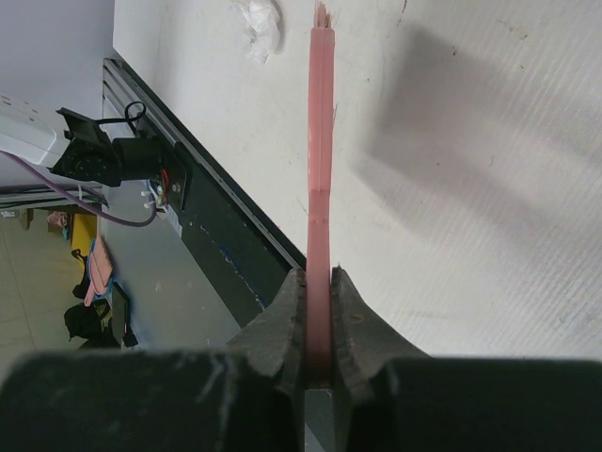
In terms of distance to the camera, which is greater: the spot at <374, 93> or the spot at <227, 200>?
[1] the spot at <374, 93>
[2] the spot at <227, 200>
2
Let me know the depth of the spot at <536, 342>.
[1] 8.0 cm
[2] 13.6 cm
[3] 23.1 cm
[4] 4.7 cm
3
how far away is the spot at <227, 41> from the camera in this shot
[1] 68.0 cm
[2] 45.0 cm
2
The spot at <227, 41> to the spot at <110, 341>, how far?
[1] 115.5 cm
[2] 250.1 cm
2
